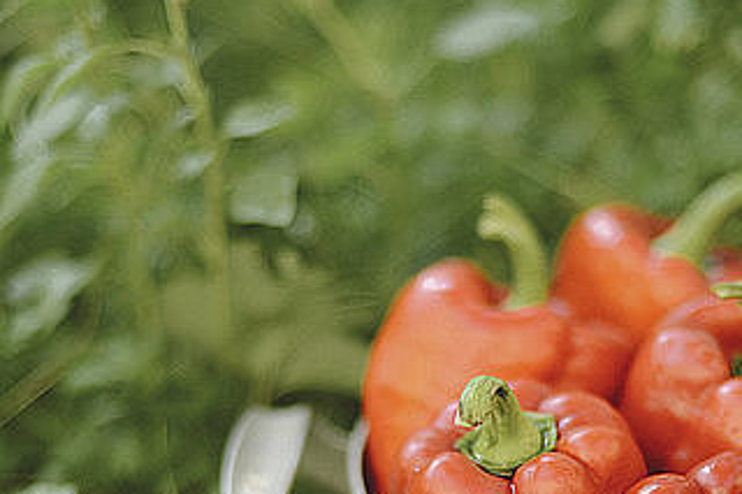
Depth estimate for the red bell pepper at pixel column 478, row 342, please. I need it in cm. 60.7
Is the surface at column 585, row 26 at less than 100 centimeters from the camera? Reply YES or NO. YES
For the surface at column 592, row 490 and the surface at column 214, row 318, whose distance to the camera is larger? surface at column 214, row 318
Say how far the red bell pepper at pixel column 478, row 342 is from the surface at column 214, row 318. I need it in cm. 14.8
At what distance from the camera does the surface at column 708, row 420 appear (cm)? 56.7
